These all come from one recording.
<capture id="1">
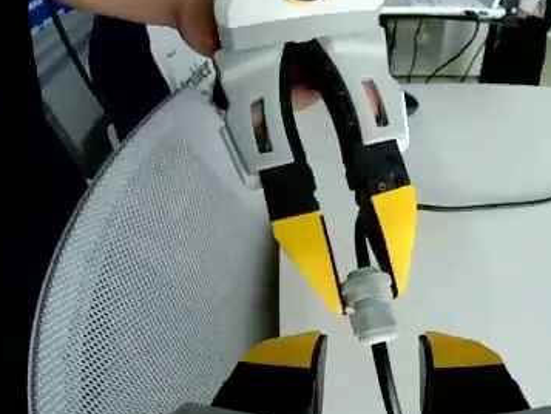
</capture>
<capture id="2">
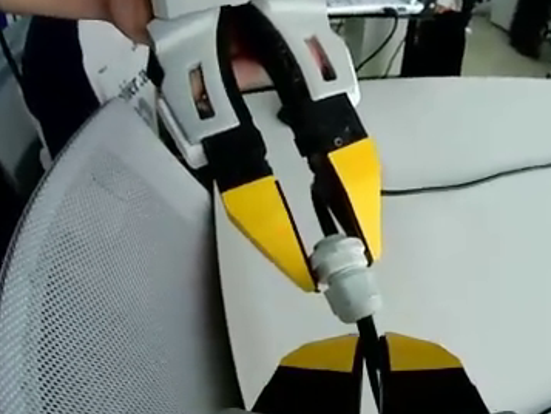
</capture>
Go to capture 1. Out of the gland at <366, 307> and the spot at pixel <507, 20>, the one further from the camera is the spot at pixel <507, 20>.
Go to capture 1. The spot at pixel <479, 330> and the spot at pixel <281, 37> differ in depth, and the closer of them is the spot at pixel <281, 37>.
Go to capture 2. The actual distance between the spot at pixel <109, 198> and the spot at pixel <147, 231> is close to 4.8 cm.
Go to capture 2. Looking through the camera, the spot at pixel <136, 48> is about 64.8 cm away.
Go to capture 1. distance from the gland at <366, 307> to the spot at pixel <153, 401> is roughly 17.7 cm
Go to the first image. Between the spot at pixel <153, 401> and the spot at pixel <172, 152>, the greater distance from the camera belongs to the spot at pixel <172, 152>.
